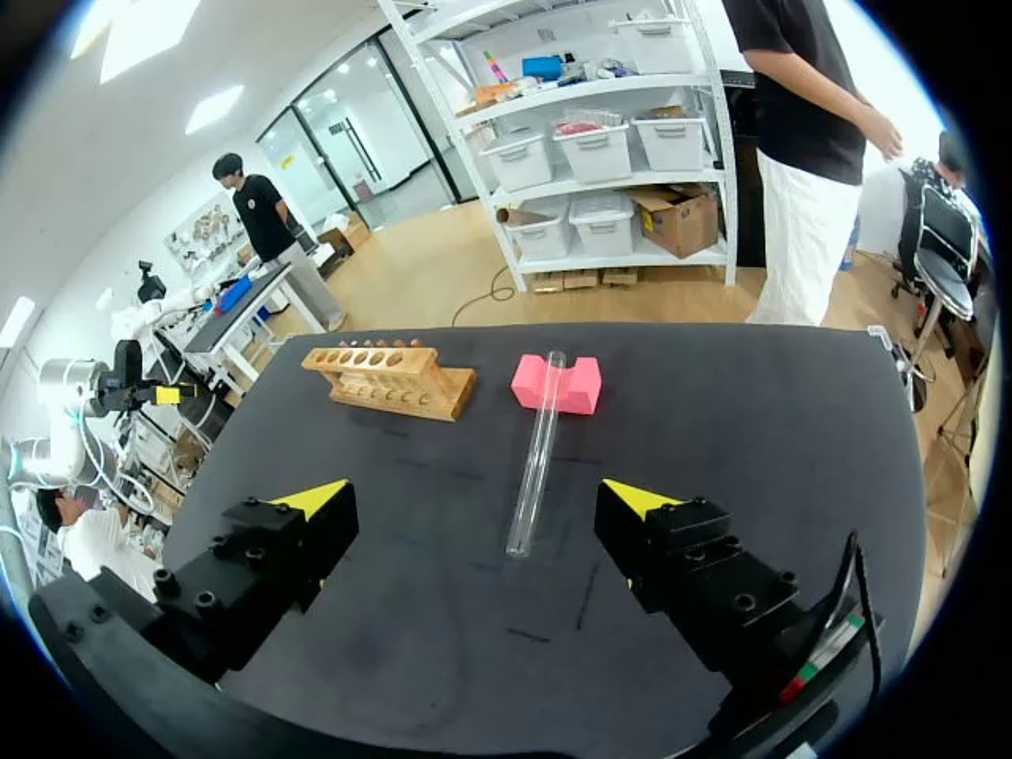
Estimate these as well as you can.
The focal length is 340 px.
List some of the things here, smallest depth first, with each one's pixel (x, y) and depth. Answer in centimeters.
pink block: [579, 389], 29.5 cm
wooden test tube rack: [400, 378], 39.2 cm
white plastic bin: [669, 144], 91.9 cm
white plastic bin: [601, 154], 103.6 cm
cardboard box: [682, 220], 114.4 cm
white plastic bin: [519, 160], 123.1 cm
white metal shelf: [563, 182], 124.5 cm
white plastic bin: [603, 223], 134.0 cm
white metal shelf: [647, 252], 138.9 cm
white plastic bin: [551, 239], 153.9 cm
cardboard box: [587, 277], 164.5 cm
blue object: [231, 296], 164.6 cm
cardboard box: [354, 236], 370.4 cm

